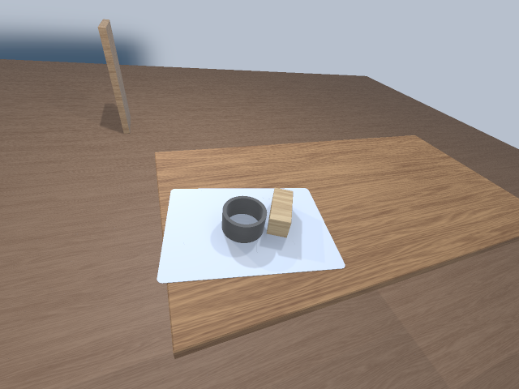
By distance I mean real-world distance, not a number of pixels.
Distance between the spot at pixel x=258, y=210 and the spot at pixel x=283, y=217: 6.2 cm
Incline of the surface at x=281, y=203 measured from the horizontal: 0 deg
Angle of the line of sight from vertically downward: 50 deg
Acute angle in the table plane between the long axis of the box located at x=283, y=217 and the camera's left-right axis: 82 deg
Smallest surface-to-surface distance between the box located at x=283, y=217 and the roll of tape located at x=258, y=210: 0.7 cm
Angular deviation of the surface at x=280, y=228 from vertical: 0 deg
